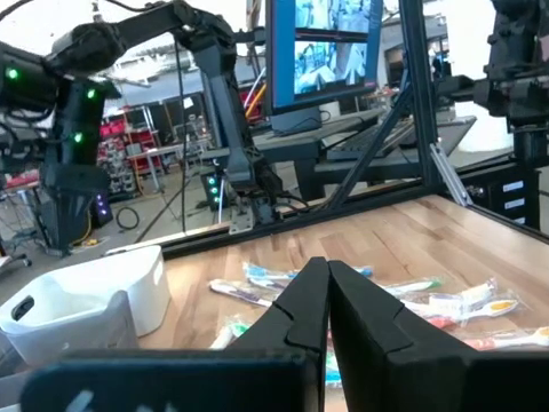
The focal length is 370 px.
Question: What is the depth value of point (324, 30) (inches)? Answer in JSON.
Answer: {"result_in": 40.6}

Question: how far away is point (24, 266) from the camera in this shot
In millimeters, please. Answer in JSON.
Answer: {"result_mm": 3388}

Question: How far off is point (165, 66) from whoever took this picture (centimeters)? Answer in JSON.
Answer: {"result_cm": 410.1}

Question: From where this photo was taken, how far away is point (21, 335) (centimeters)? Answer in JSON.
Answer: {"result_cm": 46.1}

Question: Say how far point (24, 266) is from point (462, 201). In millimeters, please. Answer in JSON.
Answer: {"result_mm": 3796}

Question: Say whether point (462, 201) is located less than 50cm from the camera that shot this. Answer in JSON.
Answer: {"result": false}

